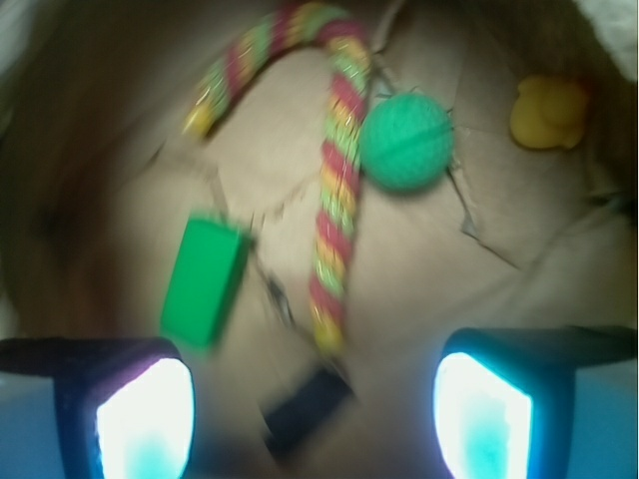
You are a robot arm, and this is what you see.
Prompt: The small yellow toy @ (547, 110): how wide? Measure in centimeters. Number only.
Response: 3

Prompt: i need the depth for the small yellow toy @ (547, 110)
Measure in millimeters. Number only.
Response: 133

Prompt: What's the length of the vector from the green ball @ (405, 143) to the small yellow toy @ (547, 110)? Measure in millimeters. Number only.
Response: 68

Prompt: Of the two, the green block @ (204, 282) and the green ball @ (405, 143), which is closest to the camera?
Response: green ball

